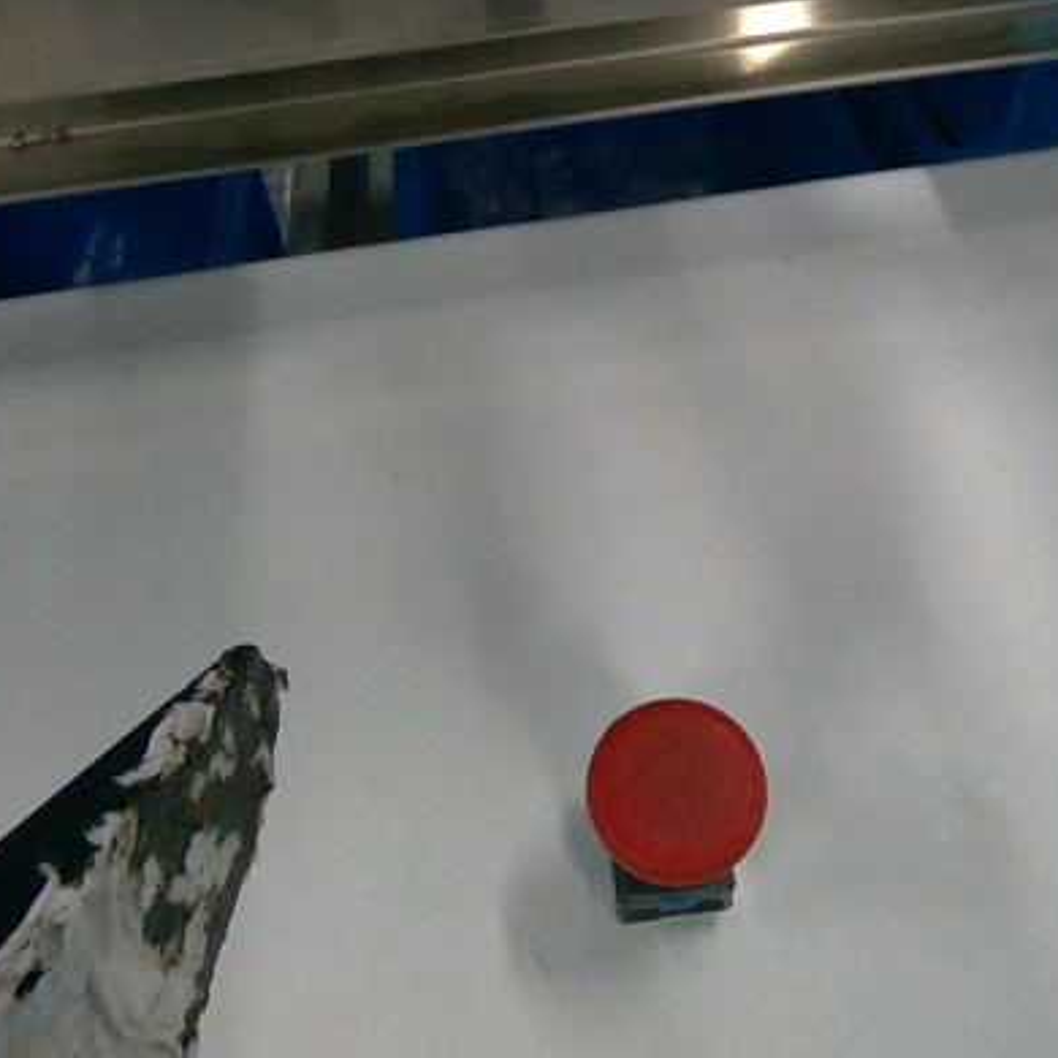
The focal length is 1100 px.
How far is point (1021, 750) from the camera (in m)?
0.304
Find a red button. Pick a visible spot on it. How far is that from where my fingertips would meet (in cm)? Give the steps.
Where the fingertips would meet: at (739, 677), depth ≈ 10.0 cm
Red button: at (676, 798), depth ≈ 22.6 cm
Forward = object depth - fingertip depth = 22.6 - 10.0 = 12.6 cm
Right of the fingertips ≈ -0.2 cm
Down from the fingertips ≈ 5.4 cm
Distance = sqrt(forward^2 + right^2 + down^2) = sqrt(12.6^2 + (-0.2)^2 + 5.4^2) = 13.7 cm
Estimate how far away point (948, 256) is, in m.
0.407
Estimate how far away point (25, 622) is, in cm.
33.5
